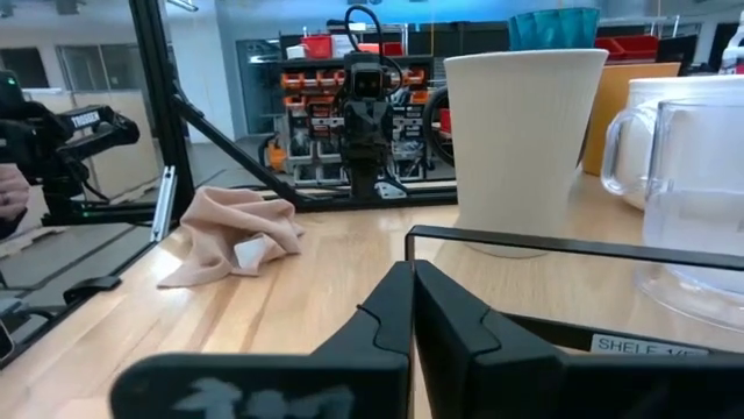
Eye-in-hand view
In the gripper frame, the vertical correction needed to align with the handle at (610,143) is 20 mm up.
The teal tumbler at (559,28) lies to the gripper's right.
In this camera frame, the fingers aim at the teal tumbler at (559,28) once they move up.
